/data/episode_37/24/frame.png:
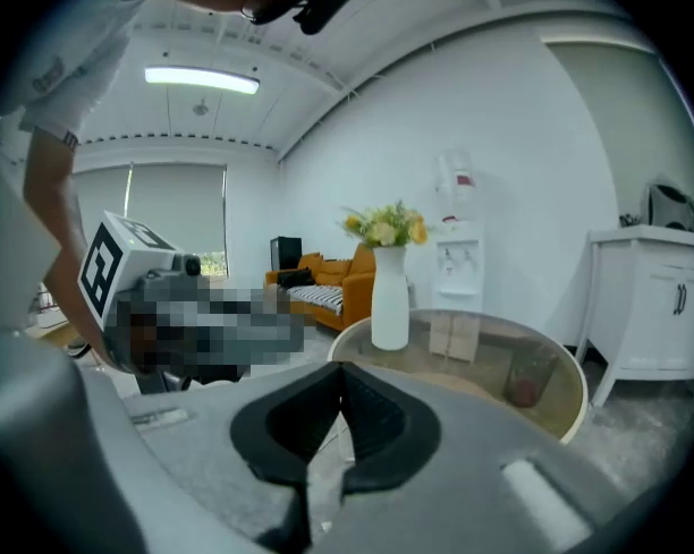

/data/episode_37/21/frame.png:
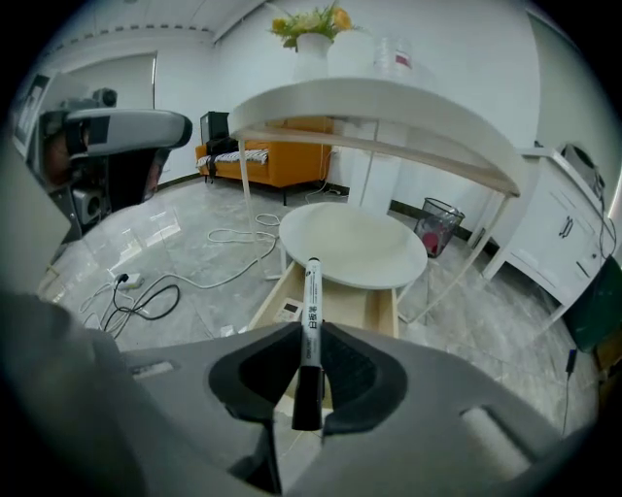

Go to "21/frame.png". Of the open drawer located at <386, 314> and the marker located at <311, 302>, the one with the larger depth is the open drawer.
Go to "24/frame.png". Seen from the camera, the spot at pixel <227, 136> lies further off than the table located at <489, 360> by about 1.725 m.
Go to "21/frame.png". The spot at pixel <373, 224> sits 0.473 m from the camera.
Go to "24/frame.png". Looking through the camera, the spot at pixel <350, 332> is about 0.507 m away.
